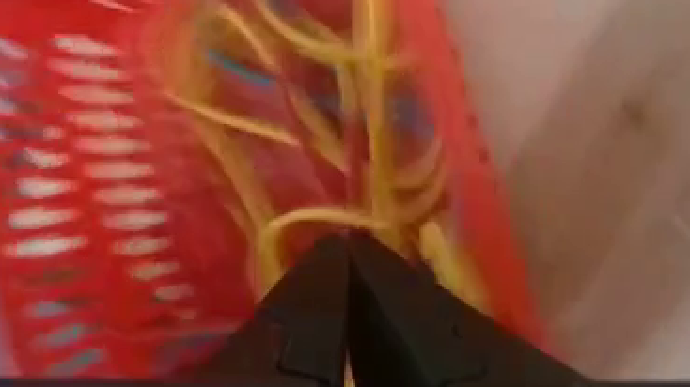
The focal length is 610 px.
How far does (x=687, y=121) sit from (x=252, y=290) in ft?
0.346

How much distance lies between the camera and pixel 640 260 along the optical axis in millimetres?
124

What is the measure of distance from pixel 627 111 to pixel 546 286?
0.129 ft

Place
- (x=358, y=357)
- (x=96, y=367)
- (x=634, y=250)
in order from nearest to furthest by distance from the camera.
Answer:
(x=358, y=357) < (x=634, y=250) < (x=96, y=367)

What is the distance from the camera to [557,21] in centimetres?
12.2

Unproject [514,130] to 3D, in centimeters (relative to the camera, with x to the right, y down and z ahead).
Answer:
(3.5, -1.3, 13.0)

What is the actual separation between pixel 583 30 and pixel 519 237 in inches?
1.73

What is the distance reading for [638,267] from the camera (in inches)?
4.91

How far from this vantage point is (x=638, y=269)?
12.5cm

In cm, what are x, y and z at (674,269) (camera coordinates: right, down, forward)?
(6.1, 1.4, 12.2)

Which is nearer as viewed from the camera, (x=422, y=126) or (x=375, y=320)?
(x=375, y=320)

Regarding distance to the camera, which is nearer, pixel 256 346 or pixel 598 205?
pixel 256 346

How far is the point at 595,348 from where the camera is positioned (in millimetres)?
132

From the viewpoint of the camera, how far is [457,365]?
0.211 ft

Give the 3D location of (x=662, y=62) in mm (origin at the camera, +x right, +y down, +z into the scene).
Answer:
(58, -24, 115)

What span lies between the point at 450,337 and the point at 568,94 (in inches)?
2.85

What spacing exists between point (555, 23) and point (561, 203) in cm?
3.6

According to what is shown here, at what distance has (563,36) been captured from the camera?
12.2 centimetres

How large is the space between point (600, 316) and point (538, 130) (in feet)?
0.130

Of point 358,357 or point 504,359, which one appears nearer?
point 504,359

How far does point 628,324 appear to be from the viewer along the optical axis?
128 mm

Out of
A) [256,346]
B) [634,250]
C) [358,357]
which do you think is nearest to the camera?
[256,346]

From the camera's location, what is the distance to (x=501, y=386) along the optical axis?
0.198 ft
